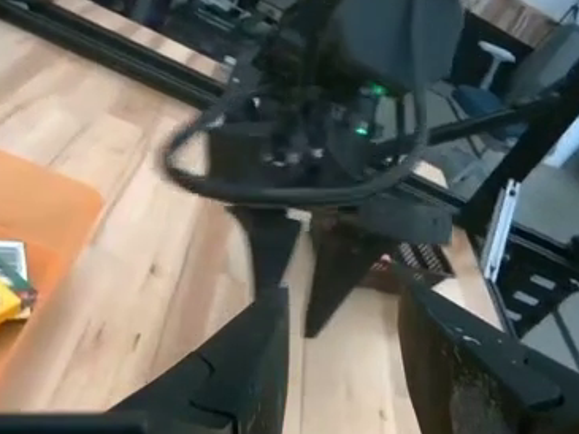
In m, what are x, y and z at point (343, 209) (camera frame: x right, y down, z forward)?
(0.030, -0.004, 0.285)

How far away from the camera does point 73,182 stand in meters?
0.383

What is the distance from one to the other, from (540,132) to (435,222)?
1.644 ft

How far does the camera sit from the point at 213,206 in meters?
0.554

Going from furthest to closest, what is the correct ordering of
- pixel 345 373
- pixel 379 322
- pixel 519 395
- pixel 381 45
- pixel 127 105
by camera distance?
pixel 127 105 → pixel 379 322 → pixel 345 373 → pixel 381 45 → pixel 519 395

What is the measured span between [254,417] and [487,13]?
14.561ft

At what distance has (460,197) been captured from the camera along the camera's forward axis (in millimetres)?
817

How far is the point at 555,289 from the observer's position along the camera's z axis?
32.82 inches

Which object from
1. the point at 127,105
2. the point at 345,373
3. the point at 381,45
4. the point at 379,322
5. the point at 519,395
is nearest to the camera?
the point at 519,395

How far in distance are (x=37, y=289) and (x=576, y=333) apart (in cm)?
265.9

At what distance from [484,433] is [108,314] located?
14.37 inches

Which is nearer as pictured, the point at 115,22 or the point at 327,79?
the point at 327,79

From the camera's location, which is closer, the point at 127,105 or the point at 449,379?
the point at 449,379

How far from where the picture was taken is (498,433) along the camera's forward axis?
6.4cm

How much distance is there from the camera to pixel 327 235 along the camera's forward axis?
0.301 m

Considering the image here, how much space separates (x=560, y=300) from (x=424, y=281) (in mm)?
421

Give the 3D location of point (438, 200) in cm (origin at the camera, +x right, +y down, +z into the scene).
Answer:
(23.1, -2.6, 79.0)

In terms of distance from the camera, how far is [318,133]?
288 millimetres

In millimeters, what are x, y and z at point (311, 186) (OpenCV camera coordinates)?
(13, -17, 287)

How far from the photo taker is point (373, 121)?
0.317 meters

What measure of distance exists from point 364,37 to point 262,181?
0.087m

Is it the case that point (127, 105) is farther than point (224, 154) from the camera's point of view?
Yes

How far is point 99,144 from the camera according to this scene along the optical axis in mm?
549
